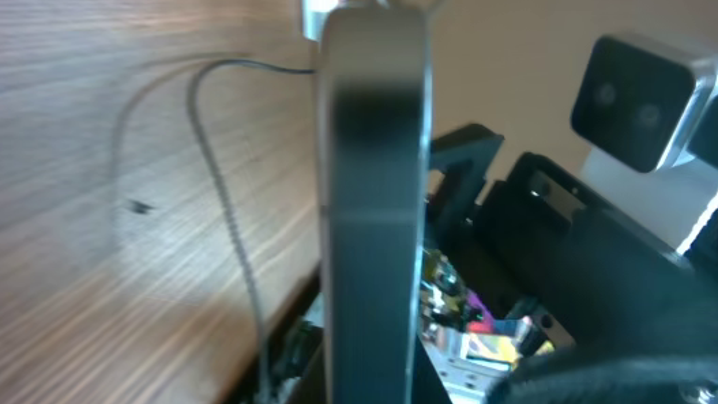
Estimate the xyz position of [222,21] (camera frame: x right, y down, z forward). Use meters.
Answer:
(-0.107, -0.143, 0.347)

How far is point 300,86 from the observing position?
49.4 centimetres

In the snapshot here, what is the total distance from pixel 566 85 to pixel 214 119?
0.67 meters

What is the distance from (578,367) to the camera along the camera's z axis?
10.5cm

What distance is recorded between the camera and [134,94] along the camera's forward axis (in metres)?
0.28

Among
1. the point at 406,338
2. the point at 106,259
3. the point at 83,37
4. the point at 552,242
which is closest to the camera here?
the point at 406,338

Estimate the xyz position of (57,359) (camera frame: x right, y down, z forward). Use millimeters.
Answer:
(-174, 91, 261)

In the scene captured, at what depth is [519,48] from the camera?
2.581 feet

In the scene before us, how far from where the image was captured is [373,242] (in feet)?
0.16

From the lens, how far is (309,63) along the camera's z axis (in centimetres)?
50.5

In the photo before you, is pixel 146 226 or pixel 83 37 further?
pixel 146 226

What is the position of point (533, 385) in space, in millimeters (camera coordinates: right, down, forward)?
(41, 43, 102)

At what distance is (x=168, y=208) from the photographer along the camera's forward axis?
0.33 metres

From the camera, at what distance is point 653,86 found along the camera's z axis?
143 millimetres

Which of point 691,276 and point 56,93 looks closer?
point 691,276

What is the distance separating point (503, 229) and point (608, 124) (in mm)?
68

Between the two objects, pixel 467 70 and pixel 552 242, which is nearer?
pixel 552 242

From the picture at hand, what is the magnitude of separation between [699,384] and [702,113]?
0.08 m

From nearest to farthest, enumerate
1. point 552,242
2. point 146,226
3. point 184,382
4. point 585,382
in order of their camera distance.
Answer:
1. point 585,382
2. point 552,242
3. point 146,226
4. point 184,382

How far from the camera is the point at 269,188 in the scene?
1.523 feet

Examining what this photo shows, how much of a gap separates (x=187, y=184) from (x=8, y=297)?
13.7 cm

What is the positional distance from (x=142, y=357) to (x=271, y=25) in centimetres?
30.2

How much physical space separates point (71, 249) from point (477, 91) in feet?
2.44
